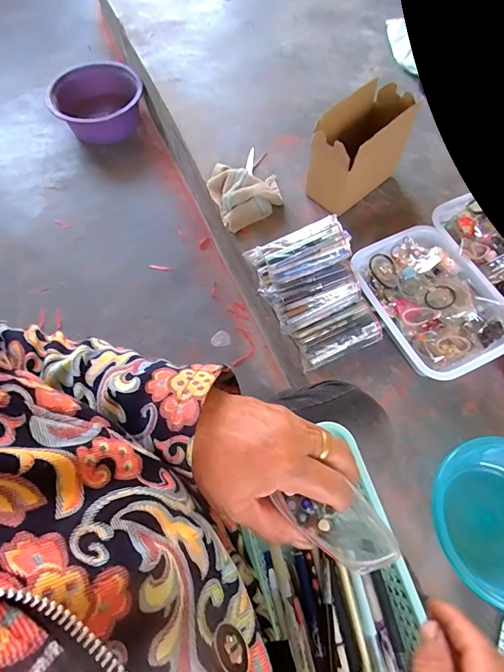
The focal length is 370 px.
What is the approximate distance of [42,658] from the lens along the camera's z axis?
0.347ft

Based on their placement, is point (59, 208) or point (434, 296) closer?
point (434, 296)

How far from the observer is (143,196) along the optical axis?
1.137m

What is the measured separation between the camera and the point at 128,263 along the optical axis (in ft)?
3.297

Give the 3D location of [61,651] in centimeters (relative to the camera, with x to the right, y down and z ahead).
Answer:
(-5.6, 9.3, 10.8)

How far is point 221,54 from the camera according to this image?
1.060 m

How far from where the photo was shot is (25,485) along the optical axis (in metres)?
0.168

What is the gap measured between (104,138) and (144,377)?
1.224 metres

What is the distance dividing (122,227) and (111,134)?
0.363 m

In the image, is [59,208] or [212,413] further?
[59,208]

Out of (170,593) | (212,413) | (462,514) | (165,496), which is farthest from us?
(462,514)

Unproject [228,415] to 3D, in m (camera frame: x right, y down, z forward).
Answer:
(-0.017, 0.056, 0.259)

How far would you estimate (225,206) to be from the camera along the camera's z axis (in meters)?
0.816

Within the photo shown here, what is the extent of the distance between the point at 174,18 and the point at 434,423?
4.546 ft

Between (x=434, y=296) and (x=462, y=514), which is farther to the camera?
(x=434, y=296)

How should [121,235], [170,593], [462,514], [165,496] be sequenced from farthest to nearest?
[121,235] → [462,514] → [165,496] → [170,593]

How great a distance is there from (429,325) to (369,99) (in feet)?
1.575

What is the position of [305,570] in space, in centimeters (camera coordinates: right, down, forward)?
(5.0, 22.0, 34.7)

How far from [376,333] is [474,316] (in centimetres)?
17.3

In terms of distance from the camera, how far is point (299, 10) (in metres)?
1.165

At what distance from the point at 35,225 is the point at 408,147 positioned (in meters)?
1.036

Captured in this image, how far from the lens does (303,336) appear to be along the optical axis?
70.1 centimetres

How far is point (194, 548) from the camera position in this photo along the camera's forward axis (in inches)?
7.98
